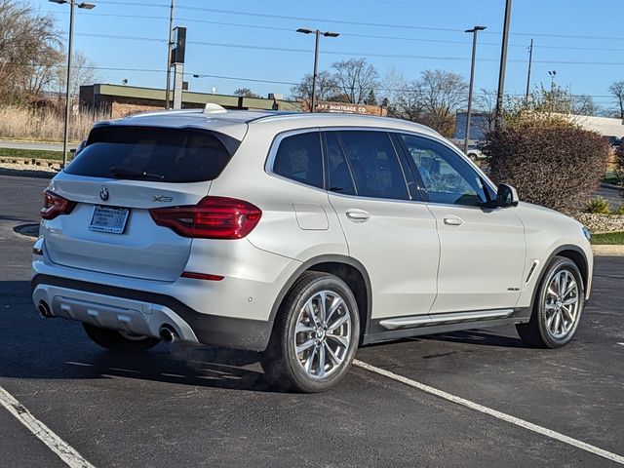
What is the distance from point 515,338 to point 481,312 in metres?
1.37

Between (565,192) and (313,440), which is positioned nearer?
(313,440)

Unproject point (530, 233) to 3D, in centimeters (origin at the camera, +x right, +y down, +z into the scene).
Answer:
(181, 0, 764)

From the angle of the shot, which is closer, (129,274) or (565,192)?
(129,274)

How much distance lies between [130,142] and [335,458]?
2562 millimetres

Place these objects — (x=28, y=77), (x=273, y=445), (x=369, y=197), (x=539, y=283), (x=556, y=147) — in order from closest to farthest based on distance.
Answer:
1. (x=273, y=445)
2. (x=369, y=197)
3. (x=539, y=283)
4. (x=556, y=147)
5. (x=28, y=77)

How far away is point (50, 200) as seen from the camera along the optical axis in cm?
627

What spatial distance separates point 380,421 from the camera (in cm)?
555

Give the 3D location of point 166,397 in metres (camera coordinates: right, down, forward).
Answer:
(-0.92, 1.03, 5.86)

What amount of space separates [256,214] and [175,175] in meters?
0.58

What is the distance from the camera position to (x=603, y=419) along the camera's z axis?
5.89 meters

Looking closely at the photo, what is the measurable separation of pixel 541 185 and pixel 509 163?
0.81 m

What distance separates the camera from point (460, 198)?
719 centimetres

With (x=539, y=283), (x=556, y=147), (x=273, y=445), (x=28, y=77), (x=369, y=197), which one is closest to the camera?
(x=273, y=445)

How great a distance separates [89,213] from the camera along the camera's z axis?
5.97 meters

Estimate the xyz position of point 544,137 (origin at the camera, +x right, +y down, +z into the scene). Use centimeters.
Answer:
(477, -197, 1902)

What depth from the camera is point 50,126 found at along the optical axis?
2335 inches

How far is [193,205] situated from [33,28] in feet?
218

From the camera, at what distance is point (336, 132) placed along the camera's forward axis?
256 inches

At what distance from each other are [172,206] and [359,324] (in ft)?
5.22

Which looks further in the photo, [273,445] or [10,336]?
[10,336]

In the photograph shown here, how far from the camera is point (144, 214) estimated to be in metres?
5.67

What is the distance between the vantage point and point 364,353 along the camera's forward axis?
7508 mm
